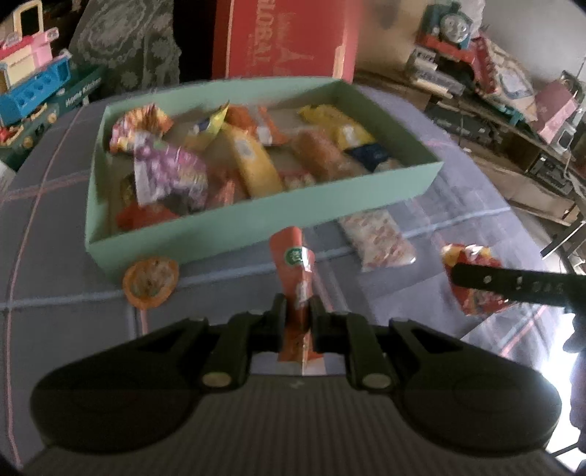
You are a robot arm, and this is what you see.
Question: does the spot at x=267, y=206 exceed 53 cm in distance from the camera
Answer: Nope

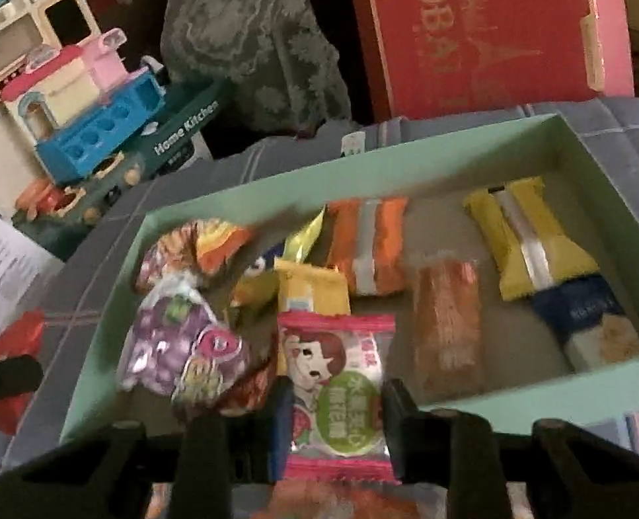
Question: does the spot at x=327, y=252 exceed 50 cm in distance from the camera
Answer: Nope

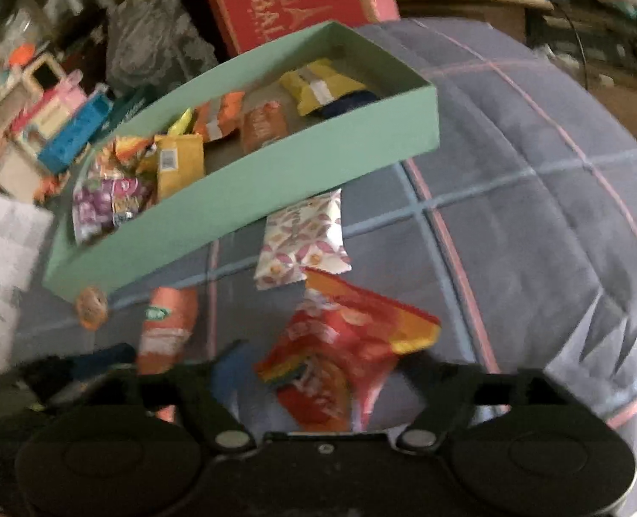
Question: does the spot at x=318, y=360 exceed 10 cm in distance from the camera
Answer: Yep

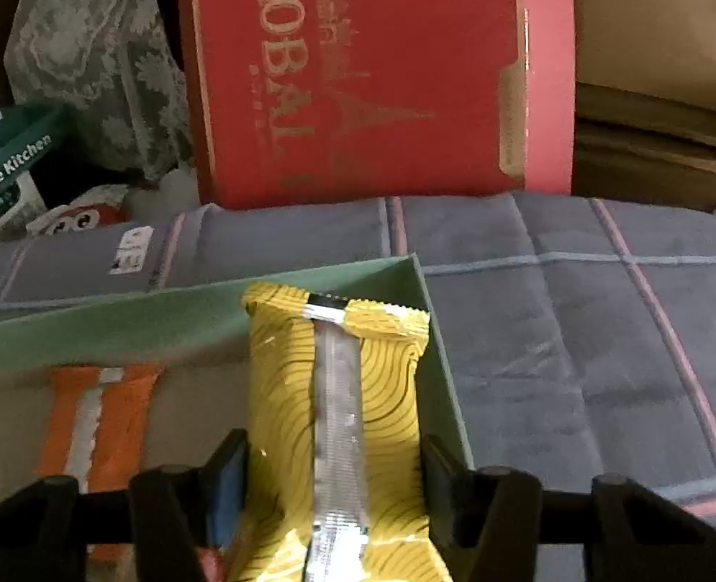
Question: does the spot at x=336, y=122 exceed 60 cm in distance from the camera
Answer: Nope

